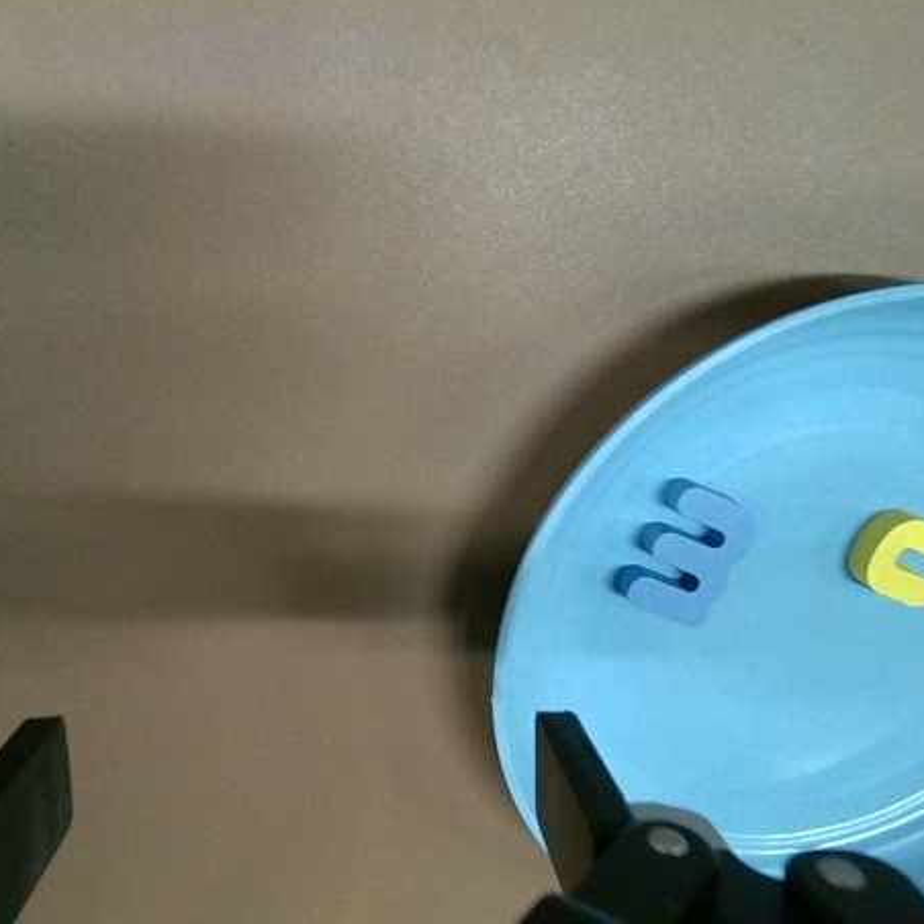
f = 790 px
Which direction, left or right, in the image should the yellow letter at pixel (878,552) be carried to place it onto the blue letter at pixel (683,550)? left
If a person looks straight into the lens, is the blue letter at pixel (683,550) on their right side relative to the yellow letter at pixel (878,552)? yes
